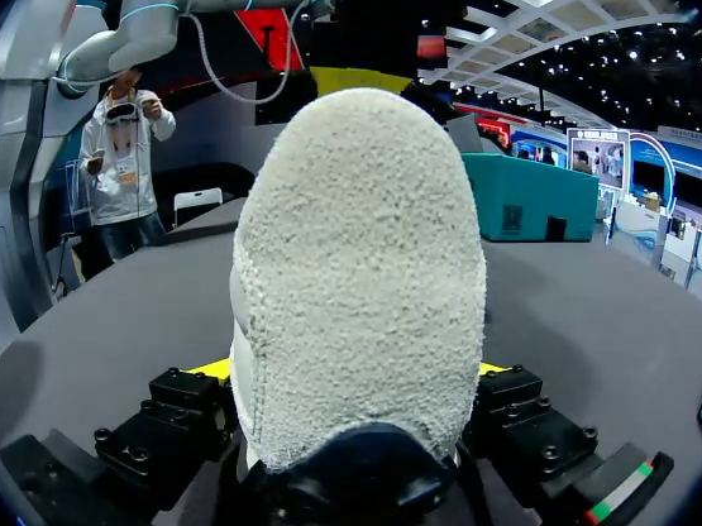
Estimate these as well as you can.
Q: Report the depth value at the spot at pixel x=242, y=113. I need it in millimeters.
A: 2223 mm
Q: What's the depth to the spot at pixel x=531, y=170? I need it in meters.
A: 0.345 m
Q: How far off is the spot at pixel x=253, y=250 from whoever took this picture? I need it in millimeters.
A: 54 mm
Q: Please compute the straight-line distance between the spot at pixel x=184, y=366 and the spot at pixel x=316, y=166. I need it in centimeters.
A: 16.2 cm
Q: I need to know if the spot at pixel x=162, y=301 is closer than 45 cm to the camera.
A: Yes
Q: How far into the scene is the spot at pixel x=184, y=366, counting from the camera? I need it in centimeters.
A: 14.2 cm
